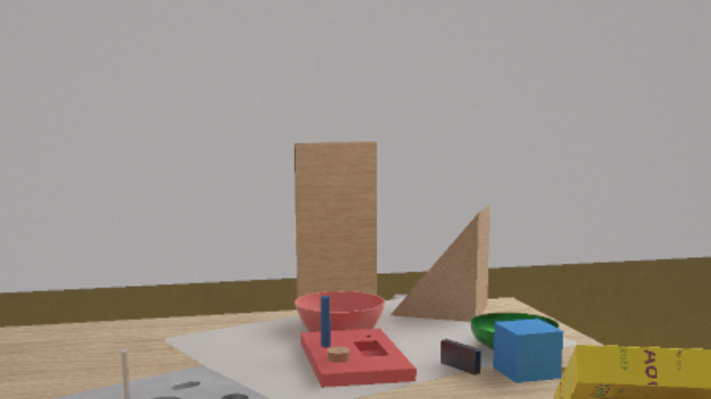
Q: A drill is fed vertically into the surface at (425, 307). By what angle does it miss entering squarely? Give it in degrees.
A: 90
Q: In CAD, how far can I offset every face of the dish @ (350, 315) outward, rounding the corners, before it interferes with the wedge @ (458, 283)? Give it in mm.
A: 43
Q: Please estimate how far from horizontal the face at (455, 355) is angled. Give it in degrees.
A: 89
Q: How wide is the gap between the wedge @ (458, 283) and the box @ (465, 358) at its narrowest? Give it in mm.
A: 175
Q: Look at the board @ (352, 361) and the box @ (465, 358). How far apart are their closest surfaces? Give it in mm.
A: 42
